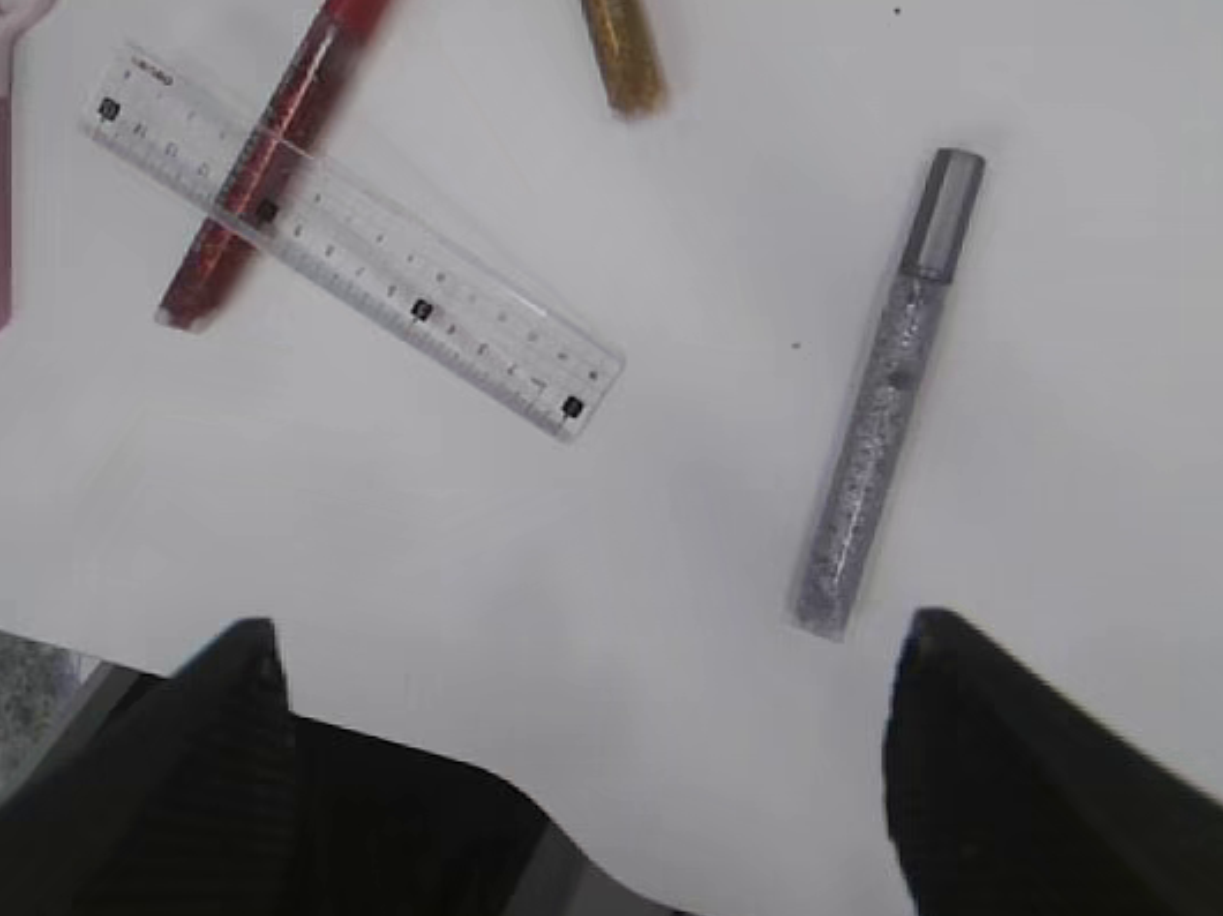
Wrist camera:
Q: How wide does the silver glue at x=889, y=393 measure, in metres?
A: 0.014 m
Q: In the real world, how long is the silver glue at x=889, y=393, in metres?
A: 0.128 m
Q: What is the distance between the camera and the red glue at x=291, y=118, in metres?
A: 0.310 m
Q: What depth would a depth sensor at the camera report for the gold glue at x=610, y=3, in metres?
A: 0.290 m
